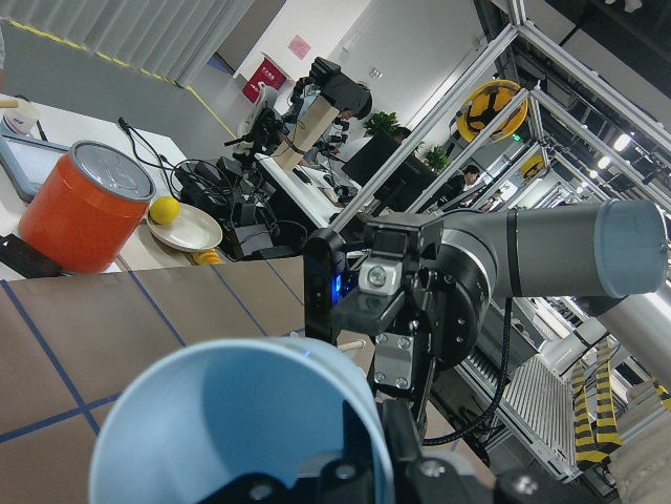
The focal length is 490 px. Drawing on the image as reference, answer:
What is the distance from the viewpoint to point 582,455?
1.944 meters

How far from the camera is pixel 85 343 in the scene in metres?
0.748

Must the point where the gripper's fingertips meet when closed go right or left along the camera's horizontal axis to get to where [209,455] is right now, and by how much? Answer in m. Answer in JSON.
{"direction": "left", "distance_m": 0.062}

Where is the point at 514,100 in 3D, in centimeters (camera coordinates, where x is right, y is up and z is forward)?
(68.6, 59.9, 189.7)

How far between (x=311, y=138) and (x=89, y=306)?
70.81 inches

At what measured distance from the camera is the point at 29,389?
25.05 inches

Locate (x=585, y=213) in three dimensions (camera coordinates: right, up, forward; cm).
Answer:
(20.6, 3.3, 40.4)

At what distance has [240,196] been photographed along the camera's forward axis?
145.6 cm

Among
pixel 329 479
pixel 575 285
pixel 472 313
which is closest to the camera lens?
pixel 329 479

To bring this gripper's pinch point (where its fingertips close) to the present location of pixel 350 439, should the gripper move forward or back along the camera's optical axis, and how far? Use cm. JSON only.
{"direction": "back", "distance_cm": 2.8}

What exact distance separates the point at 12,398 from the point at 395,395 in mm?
549

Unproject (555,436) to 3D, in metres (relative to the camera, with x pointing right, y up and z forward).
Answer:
(0.900, -0.757, 2.017)

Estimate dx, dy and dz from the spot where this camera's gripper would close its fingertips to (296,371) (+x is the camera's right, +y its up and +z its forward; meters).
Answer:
(-0.029, 0.010, 0.036)

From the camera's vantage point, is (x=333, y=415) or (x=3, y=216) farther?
(x=3, y=216)

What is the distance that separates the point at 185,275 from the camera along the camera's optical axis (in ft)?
3.489

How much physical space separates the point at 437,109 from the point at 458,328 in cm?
122.9

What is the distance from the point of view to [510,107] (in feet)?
6.286

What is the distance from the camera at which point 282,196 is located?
2.322m

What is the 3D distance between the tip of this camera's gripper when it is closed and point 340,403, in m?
0.035

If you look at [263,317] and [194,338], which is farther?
[263,317]

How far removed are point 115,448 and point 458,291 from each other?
0.764 feet

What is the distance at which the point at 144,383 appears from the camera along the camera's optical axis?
0.152 metres

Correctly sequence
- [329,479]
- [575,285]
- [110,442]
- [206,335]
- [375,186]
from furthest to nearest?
1. [375,186]
2. [206,335]
3. [575,285]
4. [110,442]
5. [329,479]

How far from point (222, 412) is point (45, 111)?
4.521 ft

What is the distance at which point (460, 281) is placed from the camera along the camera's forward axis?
327mm

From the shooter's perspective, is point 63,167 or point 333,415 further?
point 63,167

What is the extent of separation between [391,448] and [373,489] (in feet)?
0.065
